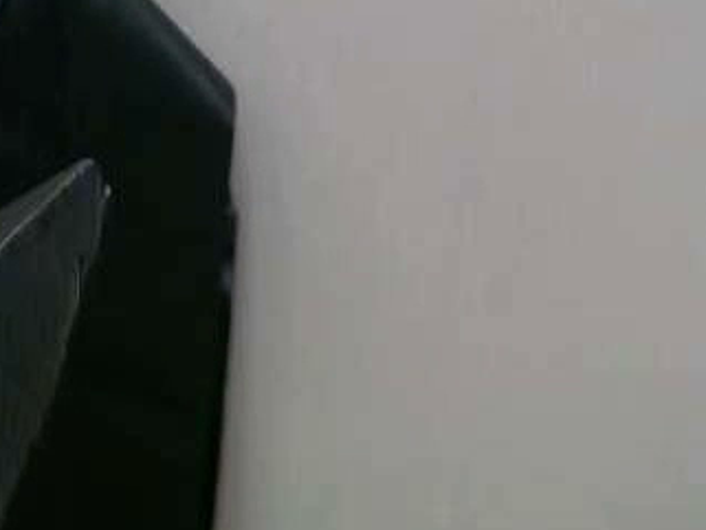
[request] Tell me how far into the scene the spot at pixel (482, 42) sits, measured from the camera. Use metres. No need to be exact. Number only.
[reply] 0.40
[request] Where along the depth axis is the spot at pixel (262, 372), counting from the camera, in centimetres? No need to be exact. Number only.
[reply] 44
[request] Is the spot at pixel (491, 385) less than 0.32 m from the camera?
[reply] Nope.
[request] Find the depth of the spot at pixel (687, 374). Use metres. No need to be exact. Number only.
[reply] 0.44
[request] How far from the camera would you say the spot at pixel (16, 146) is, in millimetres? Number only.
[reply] 381
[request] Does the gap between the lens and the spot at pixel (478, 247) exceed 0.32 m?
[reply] Yep.
